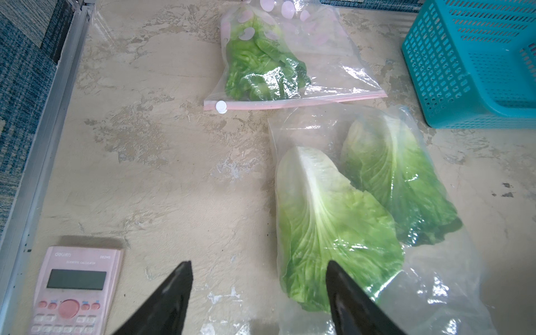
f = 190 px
After a horizontal flip of the picture, would the pink calculator at (75,290) sit further to the right or left than the pink zip strip at (290,103)?
[a] left
[b] right
[b] right
If the pink calculator at (75,290) gets towed away from the middle of the image, which side goes last, left or right?
[a] right
[b] left
[a] right
If the picture loses rows of pixels from its top, does the pink zip strip at (290,103) outlast the pink calculator at (75,290)?
[a] yes
[b] no
[b] no
